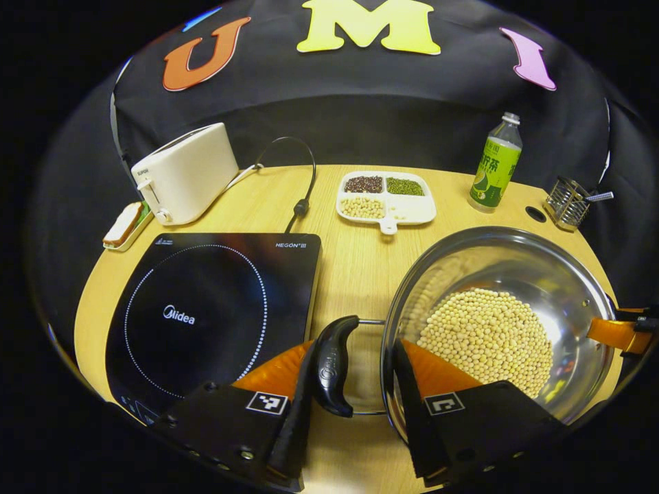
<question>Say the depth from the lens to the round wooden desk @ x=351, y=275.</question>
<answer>Around 0.251 meters</answer>
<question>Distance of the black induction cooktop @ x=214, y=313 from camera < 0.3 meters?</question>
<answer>Yes</answer>
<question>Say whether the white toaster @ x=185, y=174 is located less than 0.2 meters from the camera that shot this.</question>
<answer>No</answer>
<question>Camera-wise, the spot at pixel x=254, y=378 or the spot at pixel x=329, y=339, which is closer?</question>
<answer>The spot at pixel x=254, y=378</answer>
